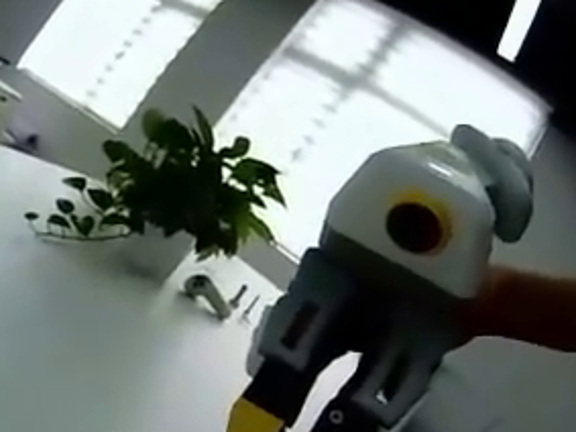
Question: What margin of depth does the spot at (60, 70) have over the spot at (389, 70)?
Answer: 58 centimeters

Question: What's the depth to the spot at (316, 141)?
Answer: 269 centimeters

Question: Depth reading at the spot at (226, 337)?
Answer: 86 centimeters

Question: Depth to the spot at (43, 384), please.
Answer: 34 centimeters

Question: What distance is the spot at (408, 68) from the camera at?
Answer: 269 centimeters

